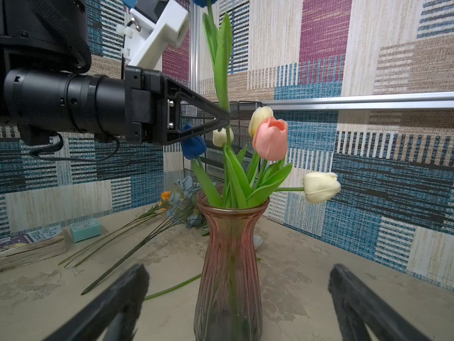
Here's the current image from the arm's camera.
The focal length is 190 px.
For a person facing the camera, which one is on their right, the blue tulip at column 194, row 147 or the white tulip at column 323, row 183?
the blue tulip
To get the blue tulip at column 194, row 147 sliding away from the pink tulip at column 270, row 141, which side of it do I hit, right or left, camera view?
right
